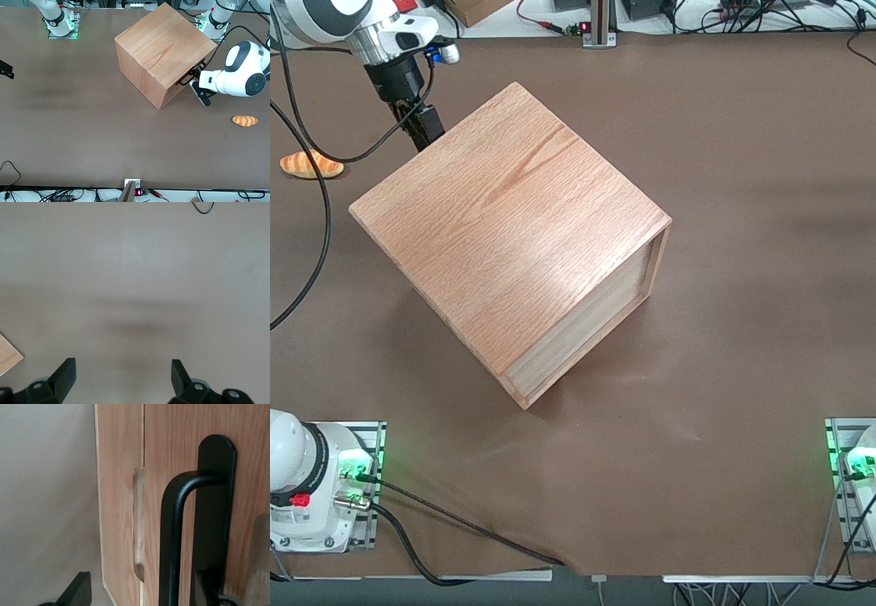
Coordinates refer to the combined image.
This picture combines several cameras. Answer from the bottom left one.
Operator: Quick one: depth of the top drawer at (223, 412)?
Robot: It's 4.8 in away.
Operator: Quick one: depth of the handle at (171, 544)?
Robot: It's 4.8 in away.
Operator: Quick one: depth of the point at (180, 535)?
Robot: It's 4.7 in away.
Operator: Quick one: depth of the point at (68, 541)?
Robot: It's 14.9 in away.
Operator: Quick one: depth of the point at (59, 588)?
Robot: It's 15.6 in away.
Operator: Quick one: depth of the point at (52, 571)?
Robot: It's 15.1 in away.
